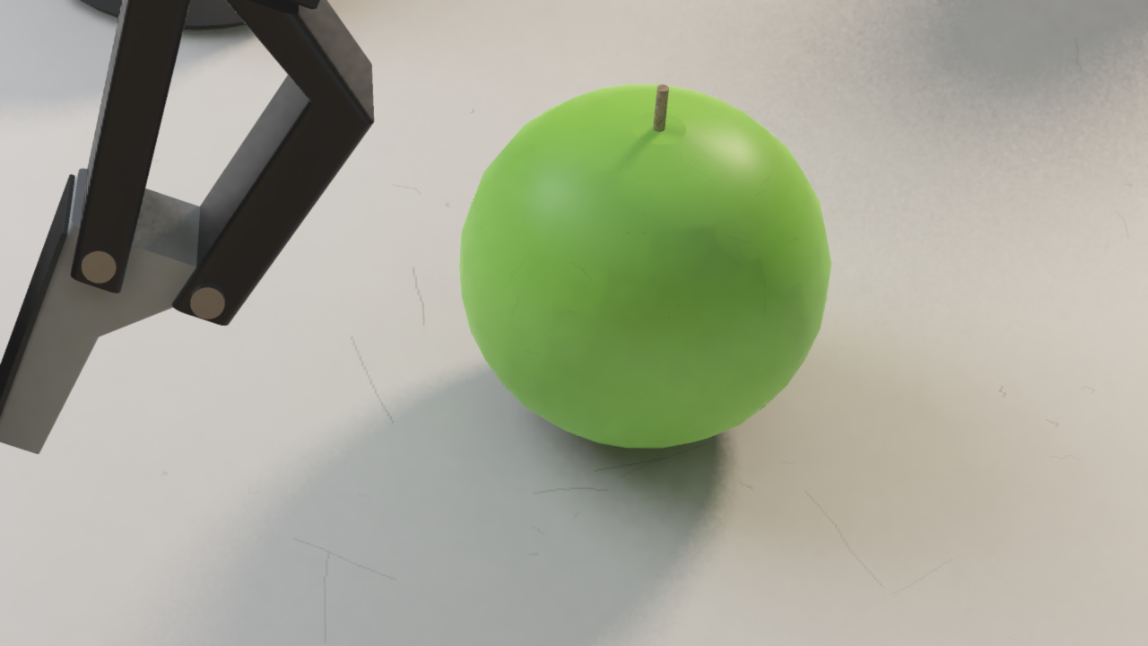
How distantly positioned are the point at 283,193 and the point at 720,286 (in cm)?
32.2

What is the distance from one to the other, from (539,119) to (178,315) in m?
0.098

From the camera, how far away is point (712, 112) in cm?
90.2

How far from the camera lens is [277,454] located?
0.915m

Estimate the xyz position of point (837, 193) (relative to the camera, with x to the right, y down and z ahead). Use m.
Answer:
(0.061, -0.030, 1.001)

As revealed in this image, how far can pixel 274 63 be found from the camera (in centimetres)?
102.5

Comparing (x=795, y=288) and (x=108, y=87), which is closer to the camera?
(x=108, y=87)

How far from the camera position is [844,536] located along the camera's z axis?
2.976ft

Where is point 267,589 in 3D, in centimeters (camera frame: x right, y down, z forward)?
(-6.2, 5.4, 88.2)

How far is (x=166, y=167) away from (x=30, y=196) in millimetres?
33

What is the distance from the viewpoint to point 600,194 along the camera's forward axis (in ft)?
2.892

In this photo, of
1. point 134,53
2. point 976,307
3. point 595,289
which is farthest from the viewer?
point 976,307

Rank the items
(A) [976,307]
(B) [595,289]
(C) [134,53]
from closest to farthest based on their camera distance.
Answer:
(C) [134,53] → (B) [595,289] → (A) [976,307]

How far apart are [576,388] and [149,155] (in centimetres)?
33.5

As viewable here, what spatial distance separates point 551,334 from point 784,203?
56 mm

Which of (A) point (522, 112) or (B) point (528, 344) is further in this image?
(A) point (522, 112)

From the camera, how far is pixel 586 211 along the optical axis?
880mm

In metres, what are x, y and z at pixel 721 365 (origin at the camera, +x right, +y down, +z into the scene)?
(0.030, 0.009, 0.886)

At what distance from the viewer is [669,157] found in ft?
2.908

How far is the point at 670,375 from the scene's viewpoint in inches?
34.81

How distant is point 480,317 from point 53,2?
18.9 cm

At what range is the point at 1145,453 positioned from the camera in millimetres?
935

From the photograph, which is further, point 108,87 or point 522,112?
point 522,112
